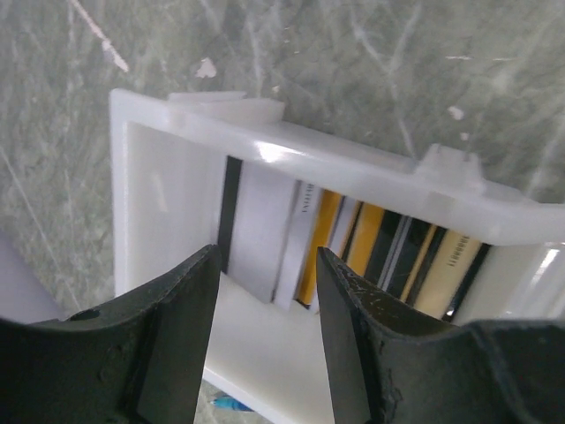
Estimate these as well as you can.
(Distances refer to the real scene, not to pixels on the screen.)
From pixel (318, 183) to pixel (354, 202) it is 6.8 centimeters.
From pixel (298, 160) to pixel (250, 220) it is 9.3 centimeters.
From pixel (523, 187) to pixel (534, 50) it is 5.4 centimeters.
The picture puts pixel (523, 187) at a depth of 14.8 centimeters.
